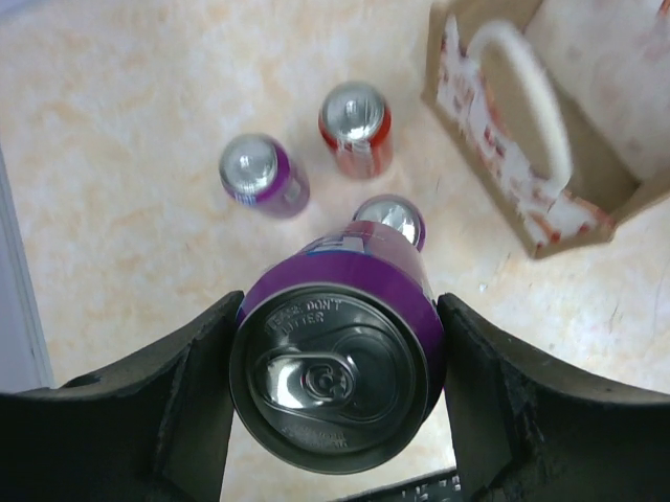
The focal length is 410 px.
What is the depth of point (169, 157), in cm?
49.3
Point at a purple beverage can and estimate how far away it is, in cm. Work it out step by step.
Location: (338, 366)
Edge pixels: (302, 249), (369, 468)
Span in pixels = sqrt((369 - 302)^2 + (468 - 249)^2) = 229 px
Actual span: about 6.4 cm
Distance from the camera = focal length * actual span / span in pixels = 410 * 6.4 / 229 = 11.5 cm
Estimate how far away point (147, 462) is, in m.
0.069
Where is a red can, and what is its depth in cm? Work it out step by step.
Location: (354, 117)
Edge pixels: (320, 130), (389, 130)
Span in pixels = 389 - 320 = 69 px
Actual span: about 6.0 cm
Distance from the camera = focal length * actual span / span in pixels = 410 * 6.0 / 69 = 35.7 cm
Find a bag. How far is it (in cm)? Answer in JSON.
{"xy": [582, 173], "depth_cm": 42.4}
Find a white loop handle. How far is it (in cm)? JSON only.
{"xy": [500, 33], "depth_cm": 21.4}
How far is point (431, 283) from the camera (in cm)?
43.7
